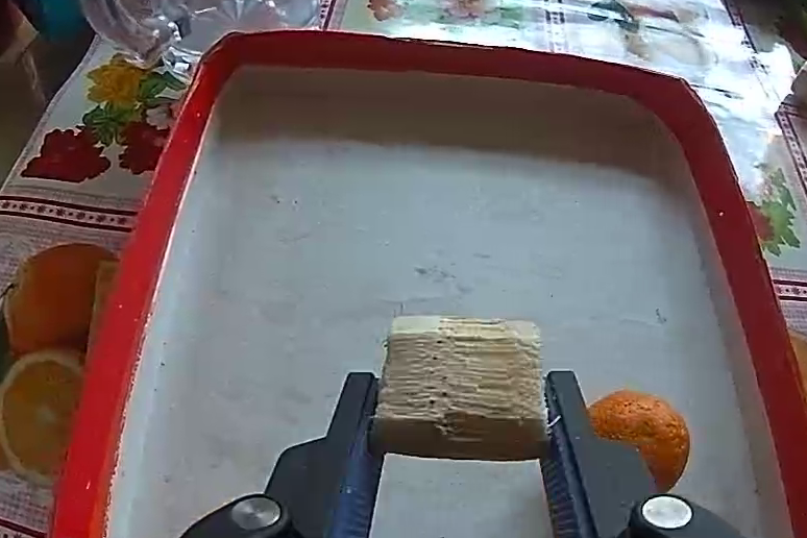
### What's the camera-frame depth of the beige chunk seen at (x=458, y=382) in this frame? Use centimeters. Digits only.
10.6

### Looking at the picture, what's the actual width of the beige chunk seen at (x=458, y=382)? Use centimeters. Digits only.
2.7

